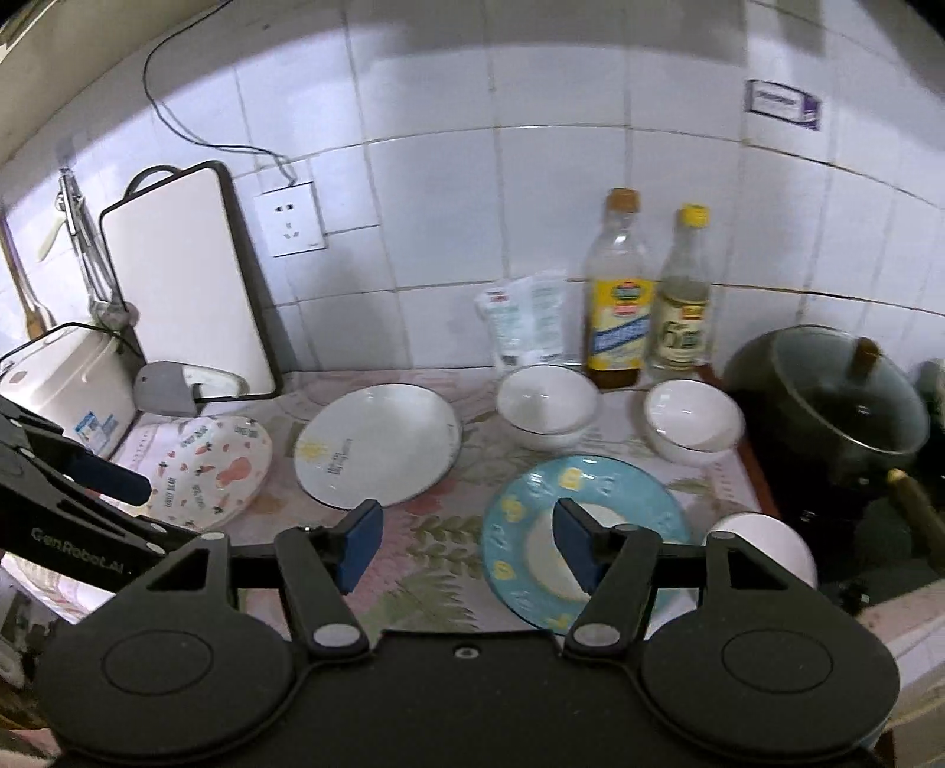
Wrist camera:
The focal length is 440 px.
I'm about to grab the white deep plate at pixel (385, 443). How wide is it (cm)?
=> 19.2
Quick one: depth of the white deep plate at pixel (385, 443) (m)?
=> 0.501
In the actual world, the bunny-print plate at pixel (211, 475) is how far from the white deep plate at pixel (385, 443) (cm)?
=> 25.4
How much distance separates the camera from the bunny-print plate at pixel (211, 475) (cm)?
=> 51.7
